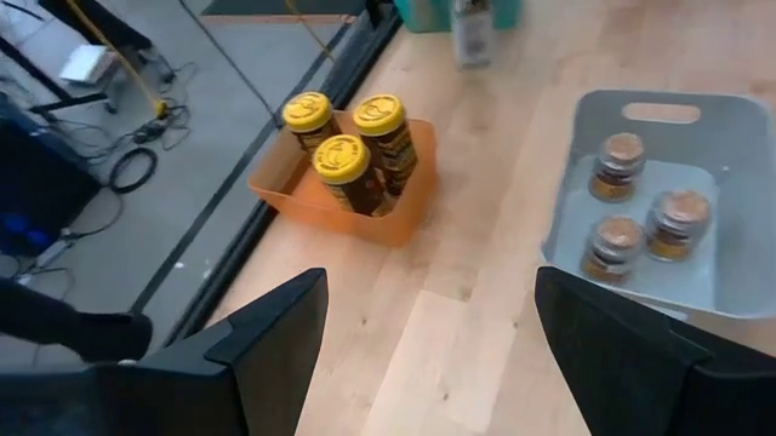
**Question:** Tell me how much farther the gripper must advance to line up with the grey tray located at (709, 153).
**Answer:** roughly 10.0 in

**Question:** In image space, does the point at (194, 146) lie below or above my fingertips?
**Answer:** above

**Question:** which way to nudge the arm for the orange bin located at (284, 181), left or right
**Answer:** left

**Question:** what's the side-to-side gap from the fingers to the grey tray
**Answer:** right 10.9 in

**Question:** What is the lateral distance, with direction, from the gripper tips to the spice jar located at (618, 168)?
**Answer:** right 7.2 in

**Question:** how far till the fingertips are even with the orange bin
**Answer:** roughly 14.5 in

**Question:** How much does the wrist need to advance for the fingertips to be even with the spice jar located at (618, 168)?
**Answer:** roughly 9.2 in

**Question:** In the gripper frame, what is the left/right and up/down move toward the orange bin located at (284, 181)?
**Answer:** left 5.6 in, down 2.4 in

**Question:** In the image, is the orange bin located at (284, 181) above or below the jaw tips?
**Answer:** above

